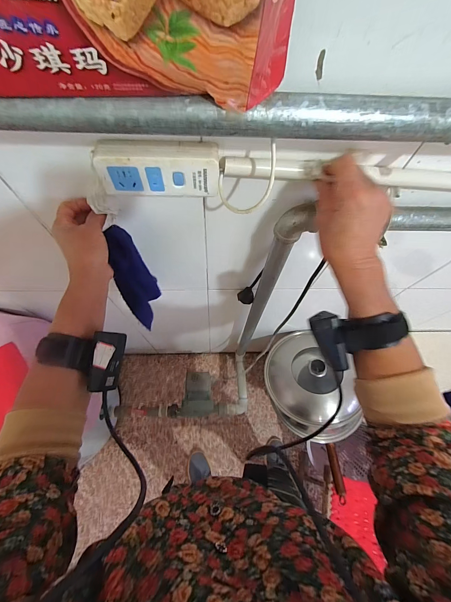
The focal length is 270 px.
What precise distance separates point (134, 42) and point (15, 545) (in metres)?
0.34

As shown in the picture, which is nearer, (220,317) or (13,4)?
(13,4)

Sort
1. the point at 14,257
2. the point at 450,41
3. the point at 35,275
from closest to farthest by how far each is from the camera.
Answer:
the point at 450,41
the point at 14,257
the point at 35,275

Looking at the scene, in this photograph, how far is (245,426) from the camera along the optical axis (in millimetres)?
1183

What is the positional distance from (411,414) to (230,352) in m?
1.04

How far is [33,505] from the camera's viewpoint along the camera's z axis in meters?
0.21

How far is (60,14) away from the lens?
0.15 meters

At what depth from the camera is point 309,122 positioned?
224mm

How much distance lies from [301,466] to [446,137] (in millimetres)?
1207

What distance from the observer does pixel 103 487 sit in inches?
42.07

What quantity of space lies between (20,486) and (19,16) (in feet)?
1.10

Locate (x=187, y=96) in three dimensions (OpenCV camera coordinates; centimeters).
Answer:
(-3.0, -16.1, 21.2)

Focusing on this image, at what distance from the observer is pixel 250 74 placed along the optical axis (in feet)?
0.61

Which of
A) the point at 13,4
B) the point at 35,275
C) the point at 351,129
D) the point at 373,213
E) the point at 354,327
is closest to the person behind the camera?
the point at 13,4

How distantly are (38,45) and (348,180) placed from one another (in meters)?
0.26

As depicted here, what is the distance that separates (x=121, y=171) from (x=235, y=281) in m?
0.35

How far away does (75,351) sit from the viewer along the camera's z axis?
1.023ft

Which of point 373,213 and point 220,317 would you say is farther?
point 220,317

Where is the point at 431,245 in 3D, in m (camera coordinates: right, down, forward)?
(0.827, -0.220, 1.078)

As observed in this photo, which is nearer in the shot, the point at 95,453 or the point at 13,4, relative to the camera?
the point at 13,4

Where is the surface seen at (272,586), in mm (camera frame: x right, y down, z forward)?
(35, 211, 194)

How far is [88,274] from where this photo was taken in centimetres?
32.9

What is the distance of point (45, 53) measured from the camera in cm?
17.3
